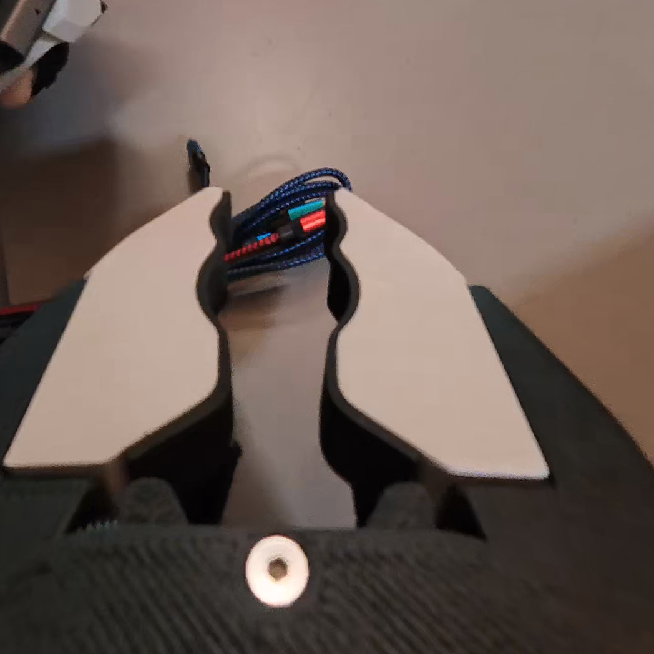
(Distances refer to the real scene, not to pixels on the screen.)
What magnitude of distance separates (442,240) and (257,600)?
0.596 ft

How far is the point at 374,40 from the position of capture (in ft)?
0.85

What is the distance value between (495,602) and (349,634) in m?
0.01

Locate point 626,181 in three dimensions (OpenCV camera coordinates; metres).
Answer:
(0.137, -0.070, 0.237)

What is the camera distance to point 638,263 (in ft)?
0.73

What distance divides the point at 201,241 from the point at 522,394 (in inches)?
2.55

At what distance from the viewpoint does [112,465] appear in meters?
0.07

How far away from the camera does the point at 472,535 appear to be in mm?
69

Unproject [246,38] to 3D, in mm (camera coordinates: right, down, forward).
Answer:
(-44, -161, 249)

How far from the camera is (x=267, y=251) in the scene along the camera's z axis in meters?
0.19

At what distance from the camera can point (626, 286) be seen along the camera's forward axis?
0.711ft

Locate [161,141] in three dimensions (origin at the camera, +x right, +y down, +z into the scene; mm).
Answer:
(-79, -89, 219)

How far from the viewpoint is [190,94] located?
0.23 metres

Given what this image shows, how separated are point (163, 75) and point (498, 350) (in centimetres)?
22.8

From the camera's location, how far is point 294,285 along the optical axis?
20.1cm

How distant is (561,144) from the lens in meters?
0.24
